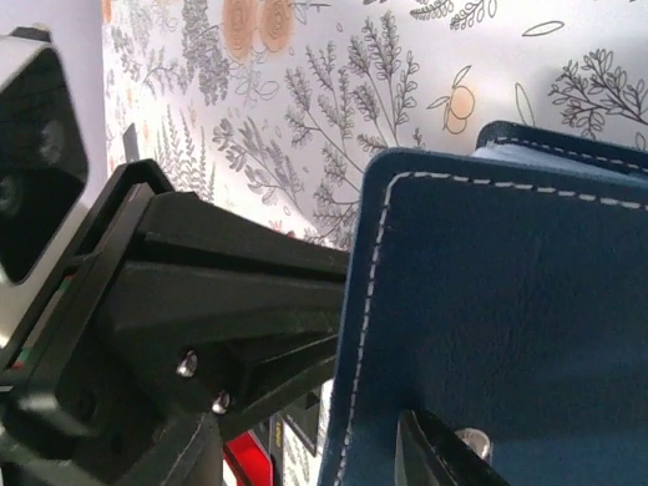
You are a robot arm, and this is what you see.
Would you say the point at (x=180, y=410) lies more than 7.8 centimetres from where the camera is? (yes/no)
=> Yes.
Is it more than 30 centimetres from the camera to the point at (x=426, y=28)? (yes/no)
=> No.
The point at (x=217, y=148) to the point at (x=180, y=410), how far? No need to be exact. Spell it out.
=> Nineteen centimetres.
